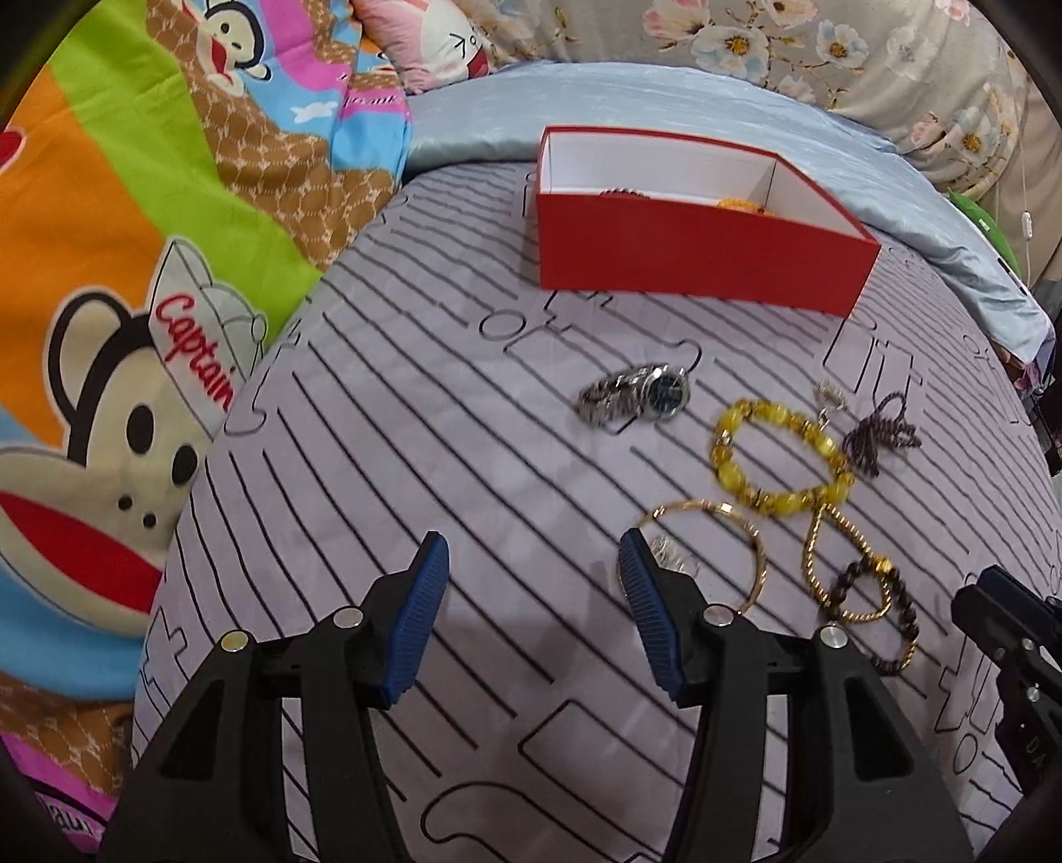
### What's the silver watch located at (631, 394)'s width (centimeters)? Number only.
2.5

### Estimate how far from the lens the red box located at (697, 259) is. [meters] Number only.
0.210

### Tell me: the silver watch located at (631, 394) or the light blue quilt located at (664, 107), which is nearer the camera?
silver watch

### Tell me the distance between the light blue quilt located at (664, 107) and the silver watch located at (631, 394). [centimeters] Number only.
60.9

